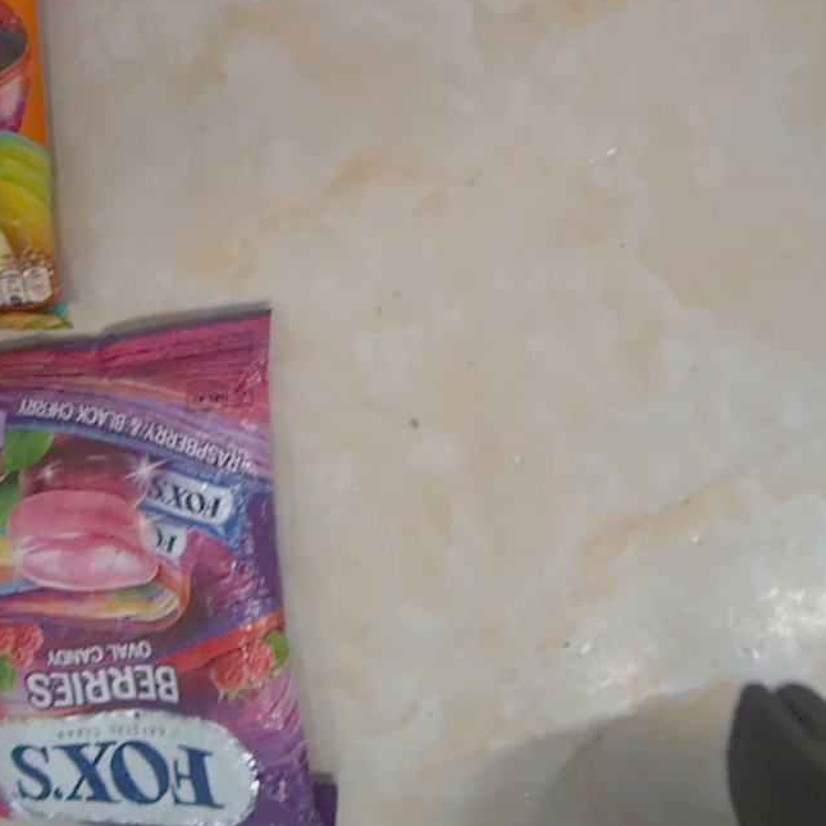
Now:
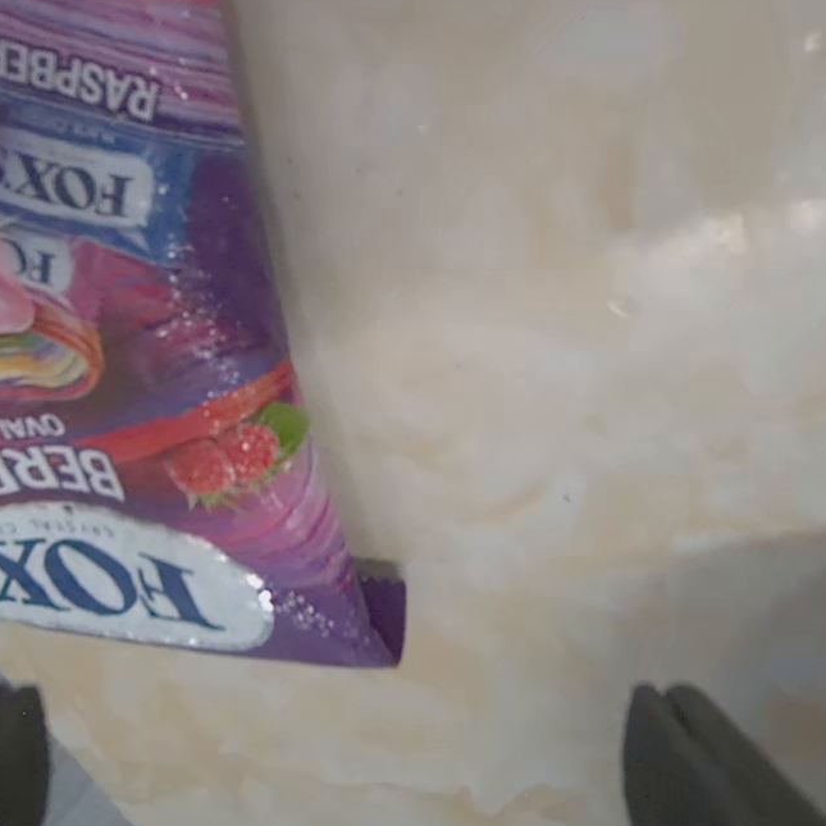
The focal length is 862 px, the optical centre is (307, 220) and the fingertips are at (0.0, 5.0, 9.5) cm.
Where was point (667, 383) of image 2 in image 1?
[475, 633]
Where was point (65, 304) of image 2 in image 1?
[176, 564]
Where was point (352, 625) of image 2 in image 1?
[304, 801]
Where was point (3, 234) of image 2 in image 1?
[153, 525]
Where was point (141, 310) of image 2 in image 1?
[215, 568]
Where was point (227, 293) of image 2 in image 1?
[259, 562]
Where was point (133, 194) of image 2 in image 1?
[222, 506]
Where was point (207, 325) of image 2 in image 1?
[247, 579]
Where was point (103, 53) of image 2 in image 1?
[219, 441]
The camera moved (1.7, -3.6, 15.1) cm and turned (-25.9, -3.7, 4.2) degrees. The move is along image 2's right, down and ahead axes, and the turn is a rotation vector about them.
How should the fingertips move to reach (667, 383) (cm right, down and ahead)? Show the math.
Same point in image 1: (475, 633)
Lens distortion: small, but non-square pixels can throw off triangulation
Depth by eye ≈ 13.5 cm
Right of the camera ≈ 5.6 cm
Down from the camera ≈ 2.4 cm
From the fingertips = (right, down, depth) - fingertips = (5.6, 2.4, 13.5) - (0.0, 5.0, 9.5) = (5.6, -2.6, 4.0) cm
Would the fingertips close on that exact spot? no
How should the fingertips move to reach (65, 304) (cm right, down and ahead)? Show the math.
Same point in image 1: (176, 564)
Lens distortion: small
Without the rotation = (176, 564) rotated by (25.9, 3.7, -4.2) degrees = (250, 163)
Parallax in x = 250 - 65 = 185 px
Pixels from centre = 250 - 307 = -57 px
Depth = (focal length · move right - pixels from centre · move ahead) / parallax = (862 · 1.7 - (-57) · 15.1) / 185 = (1465.4 - (-860.7)) / 185 = 2326.1 / 185 = 12.6 cm
Right of the camera = (x - centre x) · depth / focal length = (65 - 307) · 12.6 / 862 = -3.5 cm
Down from the camera = (y - centre y) · depth / focal length = (304 - 220) · 12.6 / 862 = 1.2 cm
From the fingertips = (right, down, depth) - fingertips = (-3.5, 1.2, 12.6) - (0.0, 5.0, 9.5) = (-3.5, -3.8, 3.1) cm
Would the fingertips close on that exact spot? no
